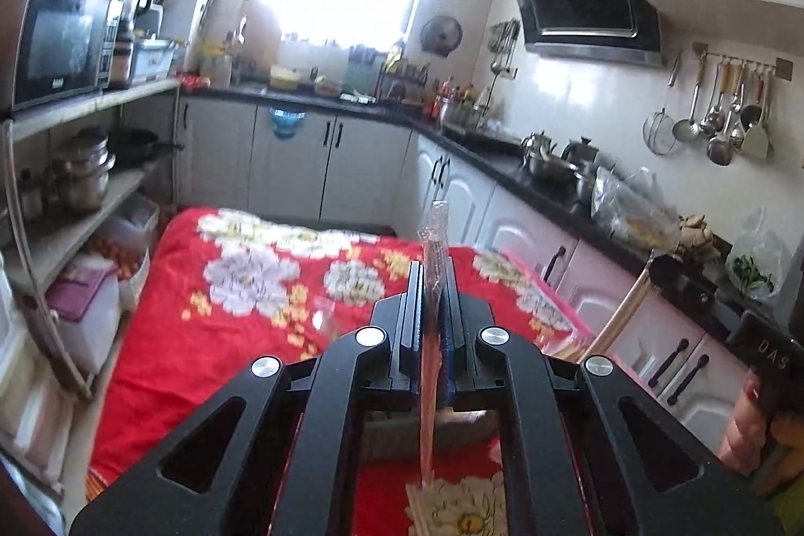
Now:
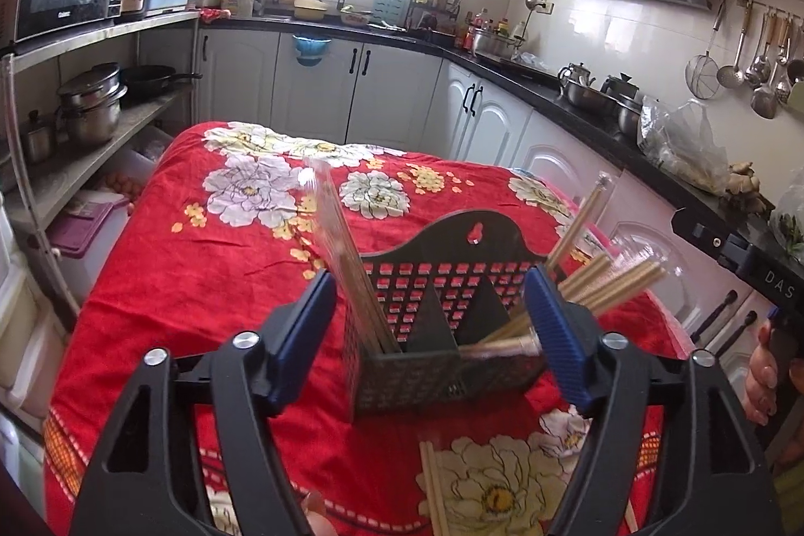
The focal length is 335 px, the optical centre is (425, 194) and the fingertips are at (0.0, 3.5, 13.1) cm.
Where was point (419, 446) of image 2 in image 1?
[405, 487]
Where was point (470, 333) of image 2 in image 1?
[440, 401]
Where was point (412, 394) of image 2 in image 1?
[396, 449]
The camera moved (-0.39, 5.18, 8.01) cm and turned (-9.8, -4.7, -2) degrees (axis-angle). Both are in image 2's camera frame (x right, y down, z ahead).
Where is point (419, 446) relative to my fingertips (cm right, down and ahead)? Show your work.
Same point in image 1: (405, 487)
Lens distortion: too large to triangulate
Depth by eye ~ 20.9 cm
Right of the camera ~ -0.4 cm
Down from the camera ~ 20.0 cm
From the fingertips = (right, down, depth) - fingertips = (-0.4, 20.0, 20.9) - (0.0, 3.5, 13.1) = (-0.4, 16.5, 7.8) cm
Between the fingers? no
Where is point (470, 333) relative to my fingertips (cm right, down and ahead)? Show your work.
Same point in image 1: (440, 401)
Lens distortion: too large to triangulate
Depth by eye ~ 26.8 cm
Right of the camera ~ 3.9 cm
Down from the camera ~ 12.0 cm
From the fingertips = (right, down, depth) - fingertips = (3.9, 12.0, 26.8) - (0.0, 3.5, 13.1) = (3.9, 8.5, 13.7) cm
Between the fingers? no
